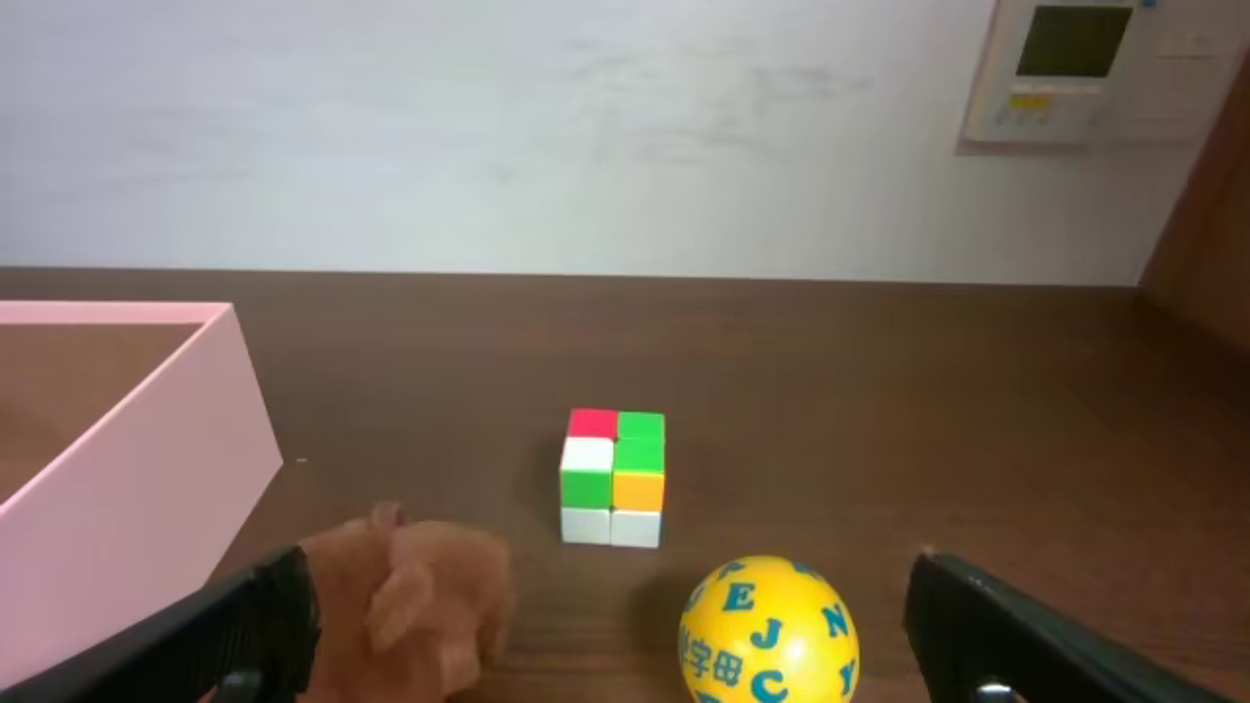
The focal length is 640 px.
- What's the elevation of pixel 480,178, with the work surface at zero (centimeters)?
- 9.0 centimetres.
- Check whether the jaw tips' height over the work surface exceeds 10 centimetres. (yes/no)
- Yes.
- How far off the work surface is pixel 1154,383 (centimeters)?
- 0.0 centimetres.
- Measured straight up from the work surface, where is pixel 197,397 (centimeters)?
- 7.9 centimetres.
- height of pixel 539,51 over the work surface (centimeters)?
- 19.7 centimetres.
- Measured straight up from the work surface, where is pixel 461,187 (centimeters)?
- 8.0 centimetres.
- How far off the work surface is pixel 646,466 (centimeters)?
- 5.0 centimetres.
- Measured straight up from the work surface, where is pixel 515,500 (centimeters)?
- 0.0 centimetres.
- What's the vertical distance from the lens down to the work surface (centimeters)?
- 24.6 centimetres.
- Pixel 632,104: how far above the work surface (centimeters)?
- 15.7 centimetres.
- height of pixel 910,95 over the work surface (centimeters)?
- 17.5 centimetres.
